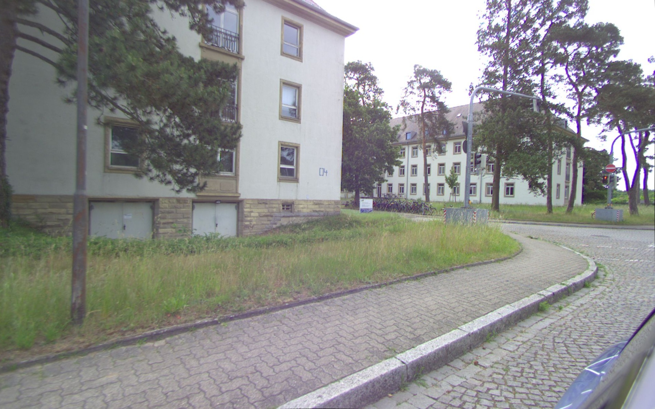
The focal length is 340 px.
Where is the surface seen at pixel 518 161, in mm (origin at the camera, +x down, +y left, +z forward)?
(-2801, -14360, 24877)

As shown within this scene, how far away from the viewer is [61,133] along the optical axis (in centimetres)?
1317

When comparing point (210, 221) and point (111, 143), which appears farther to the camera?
point (210, 221)

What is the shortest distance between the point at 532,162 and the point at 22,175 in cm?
2839

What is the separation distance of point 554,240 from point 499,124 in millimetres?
15705

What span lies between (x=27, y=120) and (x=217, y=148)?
7628mm

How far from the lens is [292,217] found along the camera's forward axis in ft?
66.1

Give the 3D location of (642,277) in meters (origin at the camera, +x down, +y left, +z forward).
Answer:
(1.52, -6.57, 6.97)

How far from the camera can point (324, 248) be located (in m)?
7.16

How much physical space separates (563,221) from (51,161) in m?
29.0

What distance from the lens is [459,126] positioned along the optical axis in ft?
199

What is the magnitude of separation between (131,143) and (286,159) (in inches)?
602

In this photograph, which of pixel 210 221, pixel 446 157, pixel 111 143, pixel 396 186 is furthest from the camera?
pixel 396 186

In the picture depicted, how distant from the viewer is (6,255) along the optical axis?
478 cm

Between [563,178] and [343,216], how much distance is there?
46333 mm

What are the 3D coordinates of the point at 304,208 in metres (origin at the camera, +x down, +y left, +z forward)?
(0.44, 1.13, 20.62)

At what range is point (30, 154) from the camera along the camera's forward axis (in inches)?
496

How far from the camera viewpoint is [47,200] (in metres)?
13.0

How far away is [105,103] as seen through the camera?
6.93m

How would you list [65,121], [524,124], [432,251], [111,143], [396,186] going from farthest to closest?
[396,186] → [524,124] → [111,143] → [65,121] → [432,251]

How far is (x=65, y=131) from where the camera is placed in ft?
43.5

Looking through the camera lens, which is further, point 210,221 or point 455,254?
point 210,221

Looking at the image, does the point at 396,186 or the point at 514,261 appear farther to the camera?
the point at 396,186
